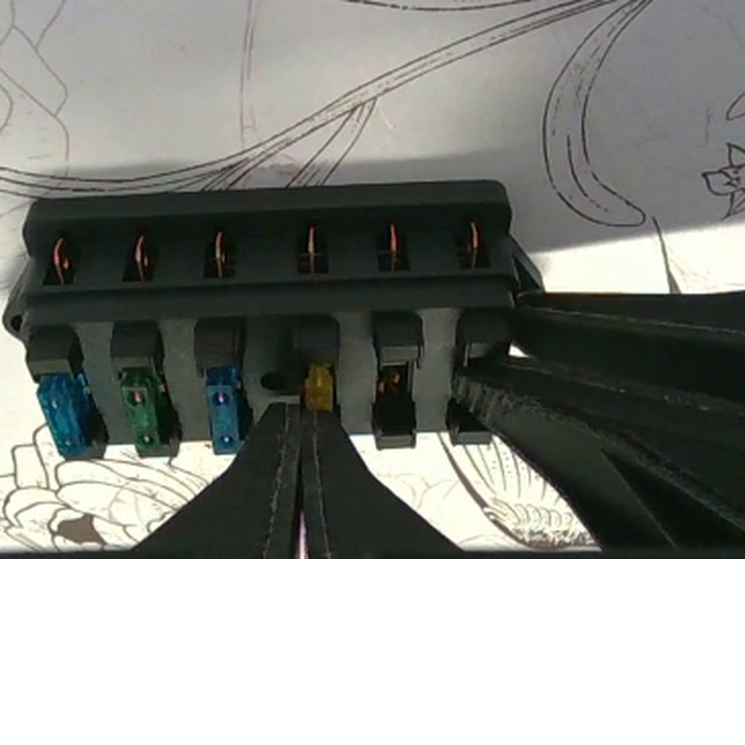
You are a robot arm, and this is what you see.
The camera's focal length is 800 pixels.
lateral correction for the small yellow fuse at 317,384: Right 0.3 in.
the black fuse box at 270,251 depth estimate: 6.0 in.
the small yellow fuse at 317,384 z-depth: 5.8 in.
